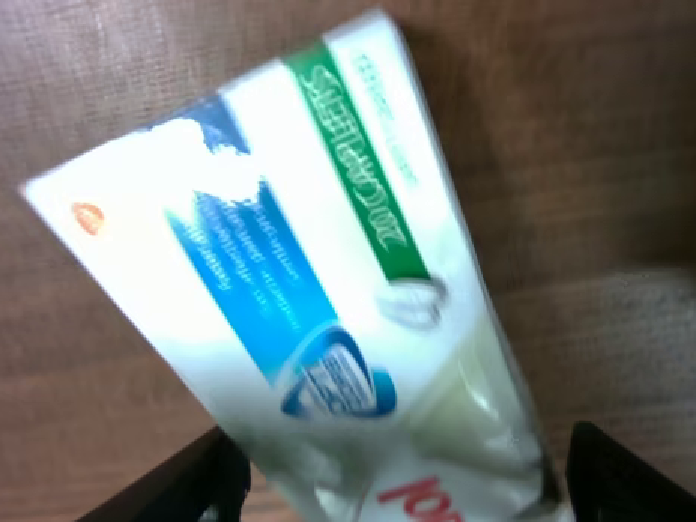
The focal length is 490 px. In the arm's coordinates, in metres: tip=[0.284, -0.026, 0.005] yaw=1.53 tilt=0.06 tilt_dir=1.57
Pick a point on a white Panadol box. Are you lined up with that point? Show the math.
White Panadol box: at (257, 223)
Where the gripper would land: (409, 444)
Error right in the picture ≈ -0.022 m
Error up in the picture ≈ 0.049 m
Picture right, in the arm's axes = (cos(yaw), sin(yaw)) = (cos(1.53), sin(1.53)) = (0.041, 0.999)
Picture up, in the arm's axes = (-sin(yaw), cos(yaw)) = (-0.999, 0.041)
Move = error right × picture right + error up × picture up = -0.022 × (0.041, 0.999) + 0.049 × (-0.999, 0.041) = (-0.050, -0.020) m
New position = tip + move = (0.284, -0.026) + (-0.050, -0.020) = (0.234, -0.046) m
Length of the move = √((-0.050)² + (-0.020)²) = 0.054 m
Lined up (within 0.02 m)? 0.054 ≥ 0.02, so no
